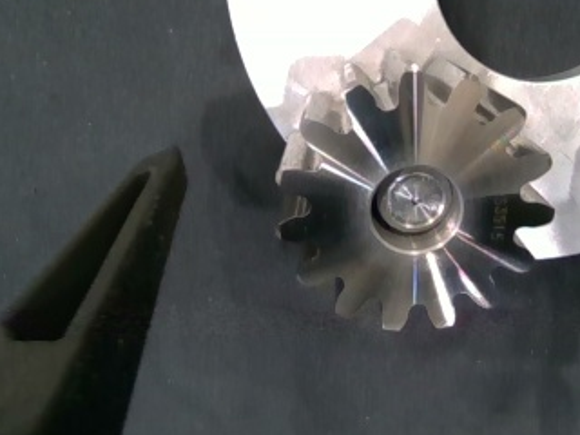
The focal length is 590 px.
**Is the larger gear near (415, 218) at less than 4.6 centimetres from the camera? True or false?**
false

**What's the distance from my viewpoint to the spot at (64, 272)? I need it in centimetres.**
The camera is 9.2 centimetres from the spot at (64, 272).

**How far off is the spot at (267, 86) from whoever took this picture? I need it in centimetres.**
That's 13.4 centimetres.

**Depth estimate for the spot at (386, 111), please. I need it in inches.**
Its depth is about 4.1 inches.

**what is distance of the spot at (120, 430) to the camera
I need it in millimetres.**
It's 96 millimetres away.

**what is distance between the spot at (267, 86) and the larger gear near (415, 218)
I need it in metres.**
It comes to 0.049 metres.

